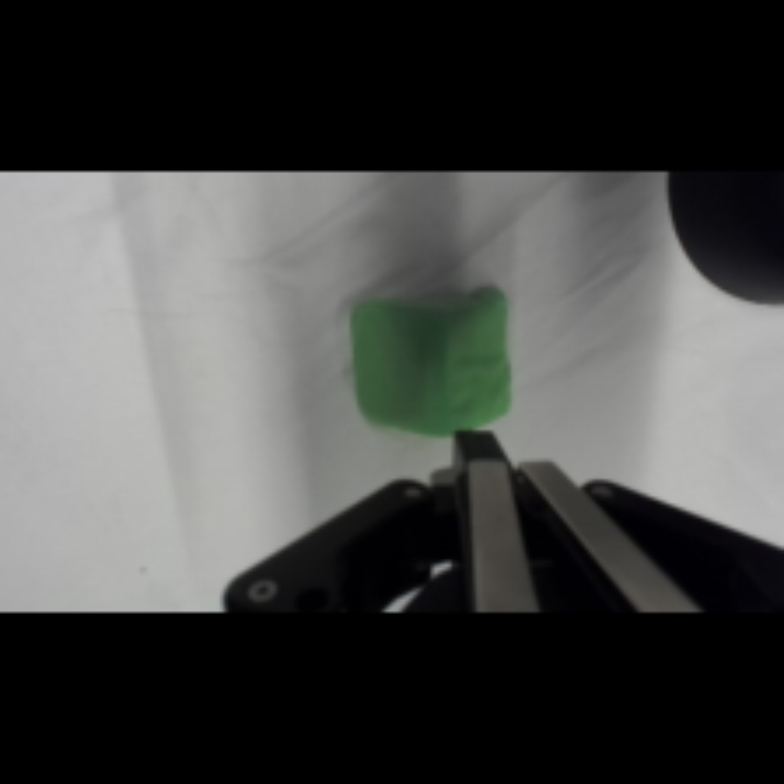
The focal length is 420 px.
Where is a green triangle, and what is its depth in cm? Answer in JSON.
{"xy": [432, 358], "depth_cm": 23.9}
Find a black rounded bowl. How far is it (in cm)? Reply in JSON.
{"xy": [736, 229], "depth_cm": 23.8}
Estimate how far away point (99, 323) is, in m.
0.271
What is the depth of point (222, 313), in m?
0.271
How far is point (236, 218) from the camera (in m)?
0.257
